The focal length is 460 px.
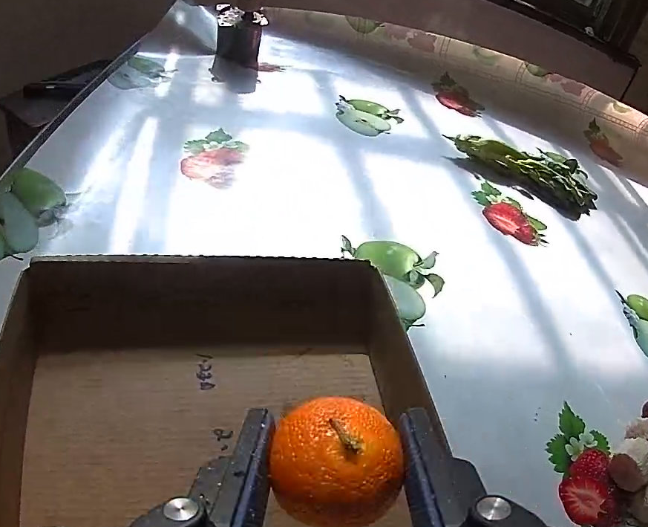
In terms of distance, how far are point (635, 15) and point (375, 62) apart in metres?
1.097

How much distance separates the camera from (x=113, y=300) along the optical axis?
0.235 metres

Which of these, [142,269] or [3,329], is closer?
[3,329]

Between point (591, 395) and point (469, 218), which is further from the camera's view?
point (469, 218)

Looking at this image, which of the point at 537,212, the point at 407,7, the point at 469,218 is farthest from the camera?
the point at 407,7

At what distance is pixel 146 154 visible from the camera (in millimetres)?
360

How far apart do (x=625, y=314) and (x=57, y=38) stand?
146.8 cm

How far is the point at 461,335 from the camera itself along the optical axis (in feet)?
0.941

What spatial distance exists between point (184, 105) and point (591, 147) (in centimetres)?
58.7

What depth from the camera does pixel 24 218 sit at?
26.3 centimetres

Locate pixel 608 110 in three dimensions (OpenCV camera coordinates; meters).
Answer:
(0.451, -0.256, 0.602)

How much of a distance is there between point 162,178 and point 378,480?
1.003ft

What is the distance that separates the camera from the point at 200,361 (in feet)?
0.762

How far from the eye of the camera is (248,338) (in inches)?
9.81

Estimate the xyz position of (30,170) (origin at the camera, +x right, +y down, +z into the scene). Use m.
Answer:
(-0.215, -0.072, 0.281)

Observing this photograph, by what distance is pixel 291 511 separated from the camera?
98 mm

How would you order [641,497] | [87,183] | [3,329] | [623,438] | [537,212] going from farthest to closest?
1. [537,212]
2. [87,183]
3. [623,438]
4. [641,497]
5. [3,329]

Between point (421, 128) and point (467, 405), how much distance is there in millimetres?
337

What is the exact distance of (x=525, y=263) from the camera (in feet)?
1.167

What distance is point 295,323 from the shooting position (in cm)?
26.1

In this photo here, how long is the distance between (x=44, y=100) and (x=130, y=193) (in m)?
0.871

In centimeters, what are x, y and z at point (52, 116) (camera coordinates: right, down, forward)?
(-61.7, -34.6, 87.2)

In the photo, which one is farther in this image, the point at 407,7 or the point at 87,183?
the point at 407,7
